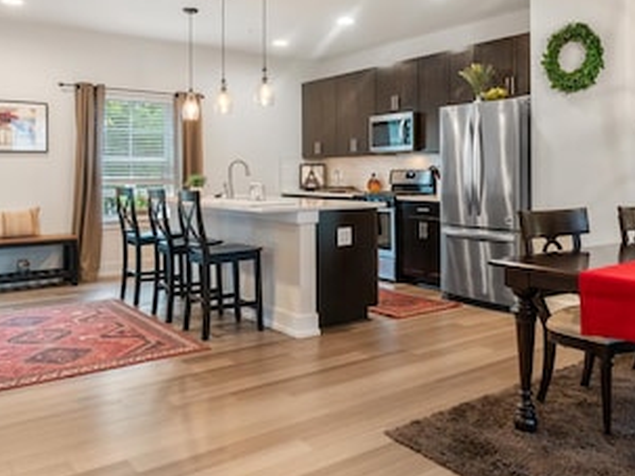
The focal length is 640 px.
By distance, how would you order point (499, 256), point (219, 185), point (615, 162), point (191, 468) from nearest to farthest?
point (191, 468)
point (615, 162)
point (499, 256)
point (219, 185)

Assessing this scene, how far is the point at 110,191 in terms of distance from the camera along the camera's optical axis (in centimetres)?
739

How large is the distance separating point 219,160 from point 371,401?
17.0 ft

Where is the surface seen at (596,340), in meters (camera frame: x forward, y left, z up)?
(2.60, -1.18, -0.43)

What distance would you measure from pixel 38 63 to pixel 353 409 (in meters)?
5.42

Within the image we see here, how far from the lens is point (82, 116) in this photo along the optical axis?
6958mm

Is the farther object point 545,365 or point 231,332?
point 231,332

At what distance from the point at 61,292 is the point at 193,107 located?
2277 mm

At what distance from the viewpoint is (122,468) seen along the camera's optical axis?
274cm

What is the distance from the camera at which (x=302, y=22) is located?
6379 millimetres

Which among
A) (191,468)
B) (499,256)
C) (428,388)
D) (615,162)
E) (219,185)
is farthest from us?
(219,185)

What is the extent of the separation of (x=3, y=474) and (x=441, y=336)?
2629 mm

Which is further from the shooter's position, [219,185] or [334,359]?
[219,185]

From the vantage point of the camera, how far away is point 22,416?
11.0ft

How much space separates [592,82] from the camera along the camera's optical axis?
429 centimetres

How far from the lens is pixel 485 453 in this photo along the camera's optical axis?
2592mm

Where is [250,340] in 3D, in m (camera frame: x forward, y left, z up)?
(4.49, 0.42, -0.67)

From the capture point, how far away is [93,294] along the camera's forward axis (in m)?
6.38

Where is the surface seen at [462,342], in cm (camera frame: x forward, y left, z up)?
(421, -97, -69)

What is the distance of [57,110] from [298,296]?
12.8ft

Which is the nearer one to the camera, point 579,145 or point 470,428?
point 470,428

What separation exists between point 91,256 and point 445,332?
410 centimetres

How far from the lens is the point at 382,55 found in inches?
294
